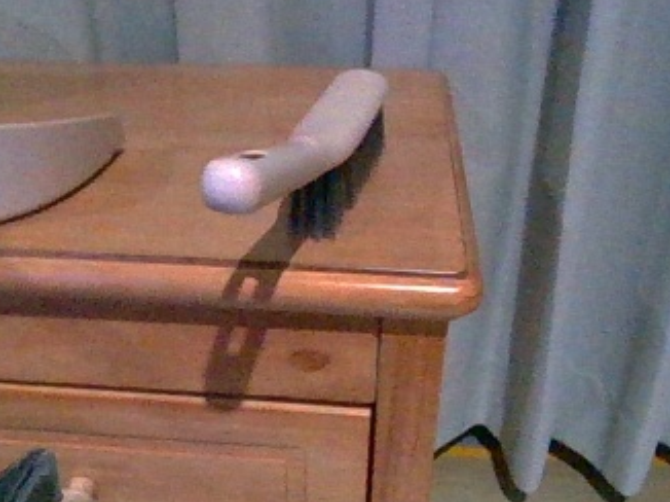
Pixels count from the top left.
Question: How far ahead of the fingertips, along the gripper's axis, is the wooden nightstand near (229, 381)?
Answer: Something like 32.0 centimeters.

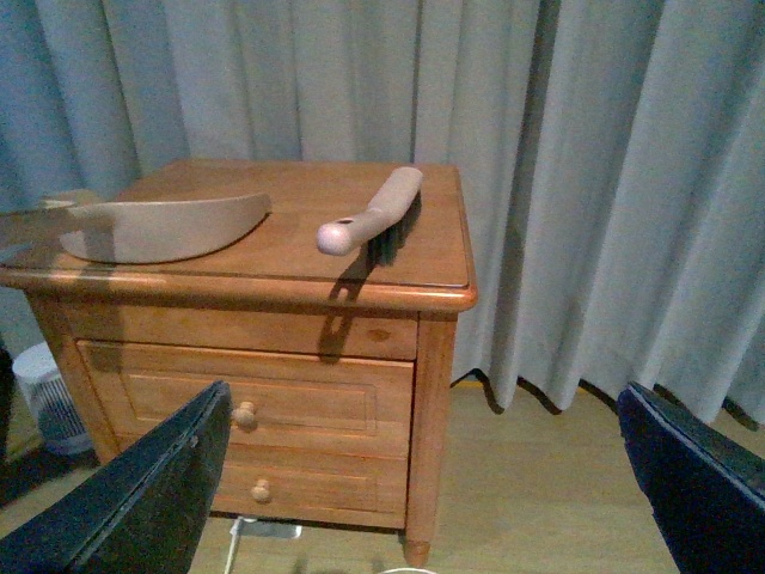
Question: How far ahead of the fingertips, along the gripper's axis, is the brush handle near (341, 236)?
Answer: Something like 21.5 centimeters.

